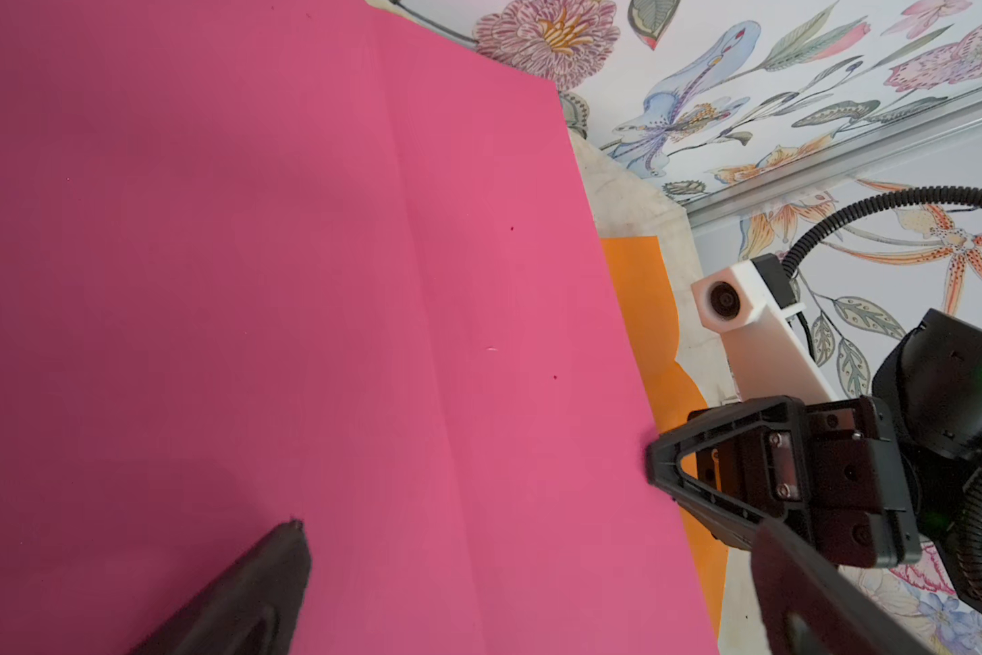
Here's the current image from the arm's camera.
Report the distance the pink sheet @ (x=264, y=303) lies ahead of the fingertips along the gripper's heading.
Answer: Approximately 3 centimeters.
which way to nudge the arm for the pink sheet @ (x=264, y=303), left or right
Answer: Left.
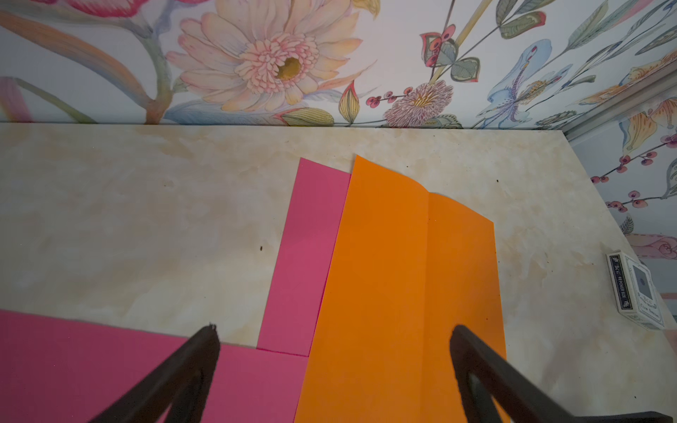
Report the distance the orange sheet @ (x=412, y=281) lies ahead of the fingertips along the gripper's heading.
Answer: Approximately 12 centimeters.
which way to nudge the arm for the orange sheet @ (x=412, y=281), left or right
Answer: Right.
